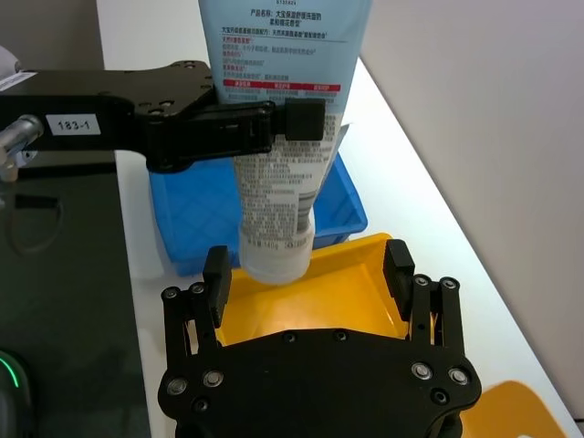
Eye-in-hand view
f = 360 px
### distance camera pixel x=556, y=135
41.4 cm

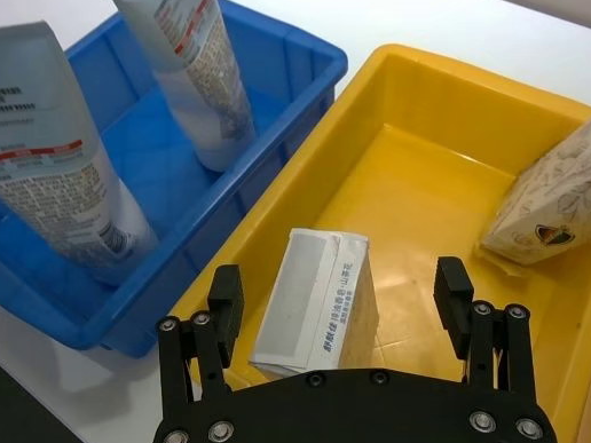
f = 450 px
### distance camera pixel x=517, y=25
39.0 cm

